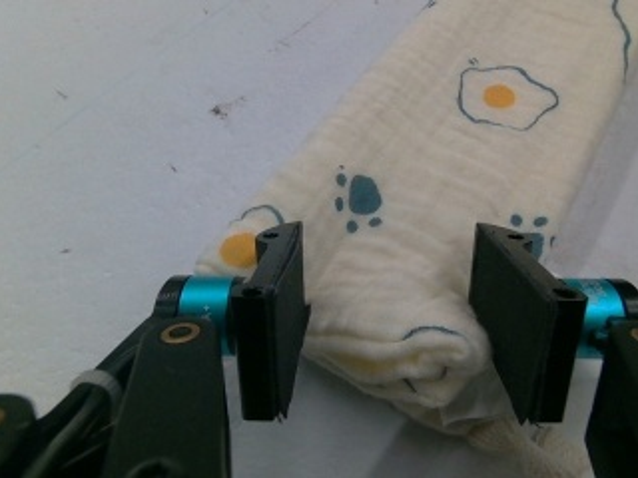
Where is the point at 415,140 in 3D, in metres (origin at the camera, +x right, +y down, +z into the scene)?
(0.031, -0.031, 0.134)

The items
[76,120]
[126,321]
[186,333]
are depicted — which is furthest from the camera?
[76,120]

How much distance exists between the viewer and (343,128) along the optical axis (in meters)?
0.13

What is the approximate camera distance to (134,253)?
0.414 feet

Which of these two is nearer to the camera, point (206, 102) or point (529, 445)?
point (529, 445)

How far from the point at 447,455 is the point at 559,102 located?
0.397 ft

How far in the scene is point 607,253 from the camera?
119 mm

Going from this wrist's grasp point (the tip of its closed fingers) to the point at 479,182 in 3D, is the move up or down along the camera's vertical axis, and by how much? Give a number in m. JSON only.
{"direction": "up", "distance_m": 0.024}

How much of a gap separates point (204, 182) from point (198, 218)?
13mm

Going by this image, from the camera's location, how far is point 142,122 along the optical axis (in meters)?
0.15

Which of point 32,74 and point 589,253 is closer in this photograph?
point 589,253

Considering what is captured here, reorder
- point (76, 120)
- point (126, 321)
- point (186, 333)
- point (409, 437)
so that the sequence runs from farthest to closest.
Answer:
1. point (76, 120)
2. point (126, 321)
3. point (409, 437)
4. point (186, 333)

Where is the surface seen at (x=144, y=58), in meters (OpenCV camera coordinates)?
(-0.066, -0.069, 0.169)

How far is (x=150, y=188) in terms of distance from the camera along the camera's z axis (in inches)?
5.42

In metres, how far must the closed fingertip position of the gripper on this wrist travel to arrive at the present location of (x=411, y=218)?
0.01

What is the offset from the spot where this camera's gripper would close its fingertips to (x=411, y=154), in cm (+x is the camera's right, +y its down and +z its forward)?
(1.1, -3.3, 1.8)

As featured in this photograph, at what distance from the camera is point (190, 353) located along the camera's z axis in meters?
0.07

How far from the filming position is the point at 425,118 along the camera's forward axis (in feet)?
0.46

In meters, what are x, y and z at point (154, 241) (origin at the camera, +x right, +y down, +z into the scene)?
(-0.047, 0.001, 0.128)

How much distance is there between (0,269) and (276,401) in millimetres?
98

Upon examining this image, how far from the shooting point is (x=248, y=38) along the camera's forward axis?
17.3 centimetres

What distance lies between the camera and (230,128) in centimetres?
14.9

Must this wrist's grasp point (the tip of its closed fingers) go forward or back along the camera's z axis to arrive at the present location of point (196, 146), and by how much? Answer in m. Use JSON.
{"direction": "forward", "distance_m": 0.033}

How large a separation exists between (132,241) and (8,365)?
42 millimetres

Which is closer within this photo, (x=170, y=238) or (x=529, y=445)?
(x=529, y=445)

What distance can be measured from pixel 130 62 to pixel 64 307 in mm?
99

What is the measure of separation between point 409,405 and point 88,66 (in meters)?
0.17
